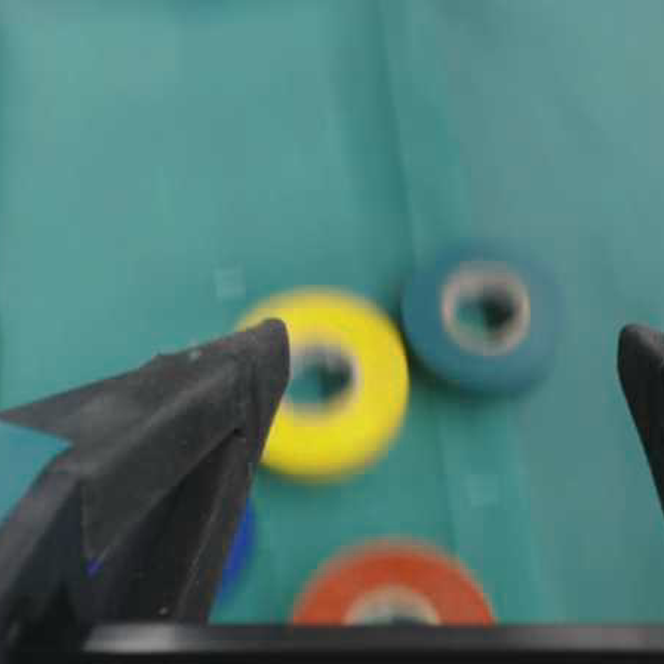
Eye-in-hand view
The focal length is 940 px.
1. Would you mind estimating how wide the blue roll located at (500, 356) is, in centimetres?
about 6.8 cm
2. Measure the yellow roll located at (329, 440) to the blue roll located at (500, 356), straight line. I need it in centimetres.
about 7.9 cm
